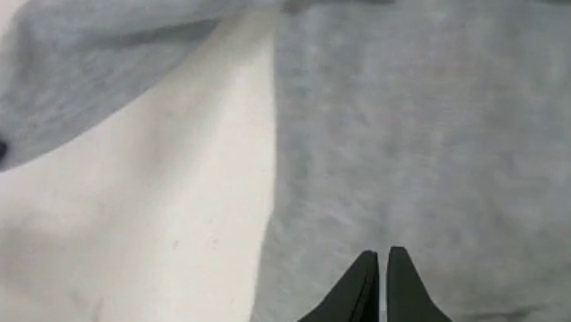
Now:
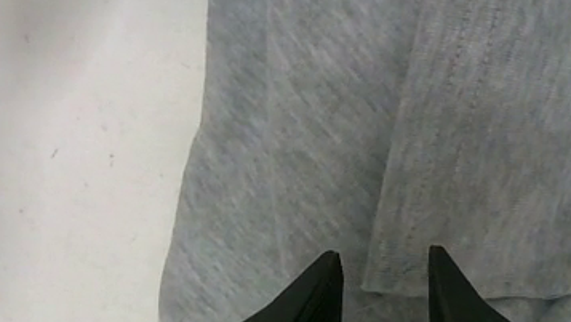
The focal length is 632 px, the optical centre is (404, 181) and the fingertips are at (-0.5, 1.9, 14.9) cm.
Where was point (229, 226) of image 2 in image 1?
[292, 279]
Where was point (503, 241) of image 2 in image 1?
[479, 271]
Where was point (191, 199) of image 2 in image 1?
[266, 263]
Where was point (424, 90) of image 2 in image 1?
[409, 166]
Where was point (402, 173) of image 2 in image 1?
[399, 225]
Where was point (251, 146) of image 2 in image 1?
[305, 220]
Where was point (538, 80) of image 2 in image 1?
[489, 153]
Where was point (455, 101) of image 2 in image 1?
[430, 172]
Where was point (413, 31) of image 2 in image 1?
[400, 128]
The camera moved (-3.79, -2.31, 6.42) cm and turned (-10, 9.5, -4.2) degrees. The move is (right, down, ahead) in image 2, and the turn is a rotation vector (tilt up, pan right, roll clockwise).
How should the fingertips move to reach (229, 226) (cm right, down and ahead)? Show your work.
Match in image 1: (292, 279)
Lens distortion: small
Without the rotation = (292, 279) rotated by (10, -9.5, 4.2) degrees = (178, 157)
Shift in y = 157 - 226 = -69 px
Pixels from centre = 157 - 181 = -24 px
Depth = (focal length × move down - pixels from centre × move ahead) / shift = (632 × (-2.31) - (-24) × 6.42) / (-69) = (-1459.92 - (-154.08)) / (-69) = -1305.84 / (-69) = 18.9 cm
Right of the camera = (x - centre x) × depth / focal length = (229 - 404) × 18.9 / 632 = -5.2 cm
Down from the camera = (y - centre y) × depth / focal length = (226 - 181) × 18.9 / 632 = 1.3 cm
Offset = (right, down, depth) - fingertips = (-5.2, 1.3, 18.9) - (-0.5, 1.9, 14.9) = (-4.7, -0.6, 4.0) cm
Between the fingers? no
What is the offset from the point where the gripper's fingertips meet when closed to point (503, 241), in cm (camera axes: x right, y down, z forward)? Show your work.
Match in image 1: (479, 271)
Lens distortion: small
Without the rotation = (479, 271) rotated by (10, -9.5, 4.2) degrees = (371, 161)
Shift in x = 371 - 503 = -132 px
Pixels from centre = 371 - 404 = -33 px
Depth = (focal length × move right - pixels from centre × move ahead) / shift = (632 × (-3.79) - (-33) × 6.42) / (-132) = (-2395.28 - (-211.86)) / (-132) = -2183.42 / (-132) = 16.5 cm
Right of the camera = (x - centre x) × depth / focal length = (503 - 404) × 16.5 / 632 = 2.6 cm
Down from the camera = (y - centre y) × depth / focal length = (241 - 181) × 16.5 / 632 = 1.6 cm
Offset = (right, down, depth) - fingertips = (2.6, 1.6, 16.5) - (-0.5, 1.9, 14.9) = (3.1, -0.3, 1.6) cm
Between the fingers? maybe
